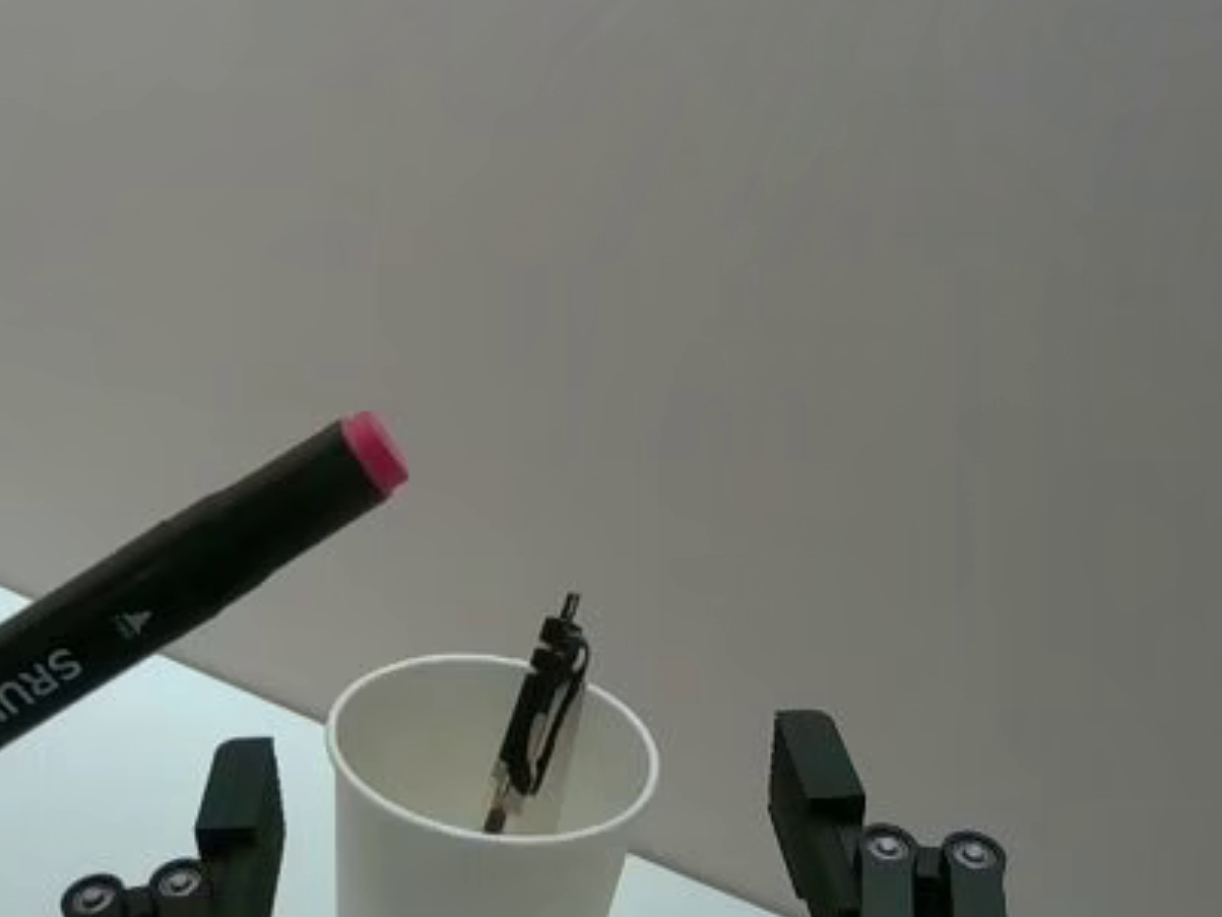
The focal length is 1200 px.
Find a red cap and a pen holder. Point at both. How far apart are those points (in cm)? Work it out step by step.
Red cap: pixel (373, 449), depth: about 18.4 cm
Pen holder: pixel (461, 915), depth: about 28.4 cm
Gap in the image plane: about 11.4 cm
Depth gap = 28.4 - 18.4 = 10.0 cm
Distance = sqrt(gap in the image plane^2 + depth gap^2) = sqrt(11.4^2 + 10.0^2) = 15.2 cm
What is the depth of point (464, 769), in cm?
35.4
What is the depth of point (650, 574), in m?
0.432
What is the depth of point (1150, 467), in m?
0.346
